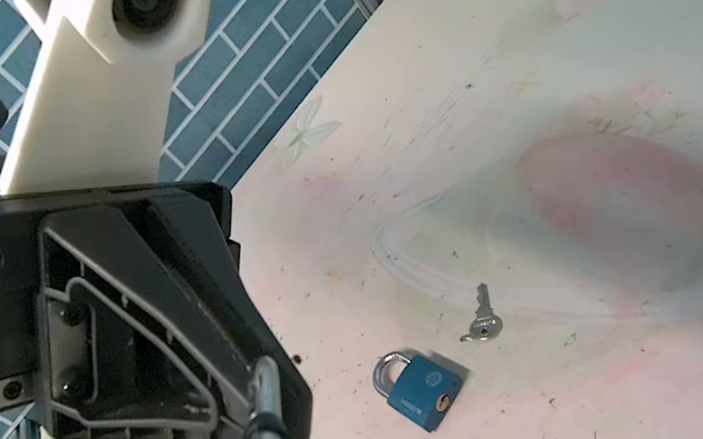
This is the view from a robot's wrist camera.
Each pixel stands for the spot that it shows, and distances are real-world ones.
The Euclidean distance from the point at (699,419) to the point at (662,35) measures 10.7 inches.
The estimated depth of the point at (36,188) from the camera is 5.8 inches.
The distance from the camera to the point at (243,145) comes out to 31.7 inches.
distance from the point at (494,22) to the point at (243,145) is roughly 14.2 inches
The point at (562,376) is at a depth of 13.5 inches.
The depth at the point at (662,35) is 18.2 inches.
